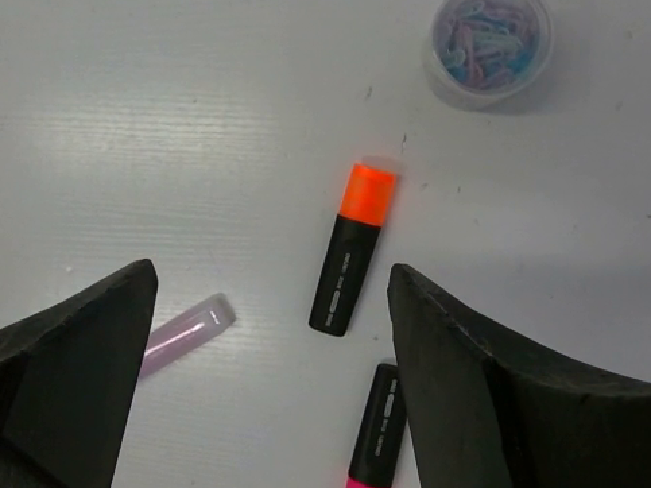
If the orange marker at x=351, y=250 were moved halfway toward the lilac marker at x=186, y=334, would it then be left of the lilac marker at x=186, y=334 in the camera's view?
no
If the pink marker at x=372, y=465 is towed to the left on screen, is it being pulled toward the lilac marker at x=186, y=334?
yes
